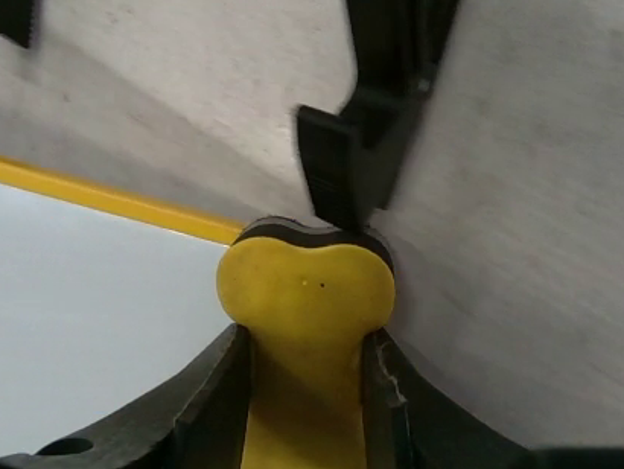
Is the point at (434, 427) in front of the point at (283, 145), as seen from the camera? True or false? -> True.
Let me know the depth of the point at (356, 320). In millimetres, please. -> Approximately 133 millimetres.
Has the point at (499, 303) got more than 200 millimetres of space between it and the camera? True or false? -> False.
Under 400 millimetres from the camera, the point at (207, 241)? True or false? -> True.
What's the depth to the point at (197, 200)? In millimetres, please. -> Approximately 186 millimetres.
How much distance separates the camera from the point at (388, 328)? In millimetres, please. -> Approximately 154 millimetres.
Calculate the distance from the point at (197, 200) to the point at (499, 303). In millimetres, please. -> Approximately 96 millimetres.
